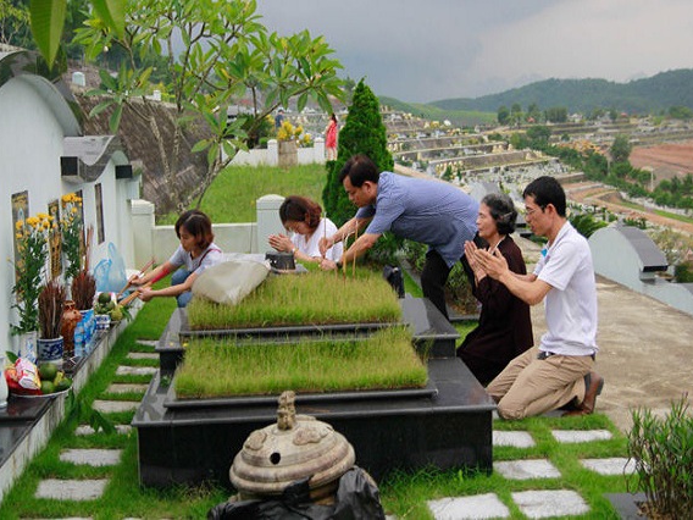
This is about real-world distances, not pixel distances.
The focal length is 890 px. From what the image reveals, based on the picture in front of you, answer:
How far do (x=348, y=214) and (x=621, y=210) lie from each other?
157 feet

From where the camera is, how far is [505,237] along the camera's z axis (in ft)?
21.4

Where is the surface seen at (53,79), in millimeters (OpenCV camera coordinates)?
(-2463, -1511, 7439)

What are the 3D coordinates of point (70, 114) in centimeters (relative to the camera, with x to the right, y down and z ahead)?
(-252, -133, 808)

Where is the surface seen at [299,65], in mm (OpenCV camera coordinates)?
(-510, -2113, 9686)

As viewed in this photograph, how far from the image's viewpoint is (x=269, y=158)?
30.7m

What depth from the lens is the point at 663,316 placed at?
9.40 metres

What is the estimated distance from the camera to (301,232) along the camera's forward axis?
7665 mm

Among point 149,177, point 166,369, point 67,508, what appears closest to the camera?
point 67,508

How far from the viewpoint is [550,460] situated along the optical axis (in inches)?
208

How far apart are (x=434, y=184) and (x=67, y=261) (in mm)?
3464

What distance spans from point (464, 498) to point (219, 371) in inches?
60.8

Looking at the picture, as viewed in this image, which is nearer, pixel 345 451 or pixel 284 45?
pixel 345 451

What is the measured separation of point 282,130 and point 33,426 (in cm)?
2525

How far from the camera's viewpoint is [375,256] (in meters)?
11.6

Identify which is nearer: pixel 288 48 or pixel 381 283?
pixel 381 283

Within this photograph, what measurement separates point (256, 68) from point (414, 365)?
223 inches

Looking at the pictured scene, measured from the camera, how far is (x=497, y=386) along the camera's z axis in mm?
6191

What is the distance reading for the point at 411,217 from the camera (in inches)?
278

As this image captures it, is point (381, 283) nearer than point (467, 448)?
No

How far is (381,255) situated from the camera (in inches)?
457

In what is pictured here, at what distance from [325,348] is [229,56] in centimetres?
556

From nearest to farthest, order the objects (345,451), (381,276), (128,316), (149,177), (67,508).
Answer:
(345,451)
(67,508)
(381,276)
(128,316)
(149,177)
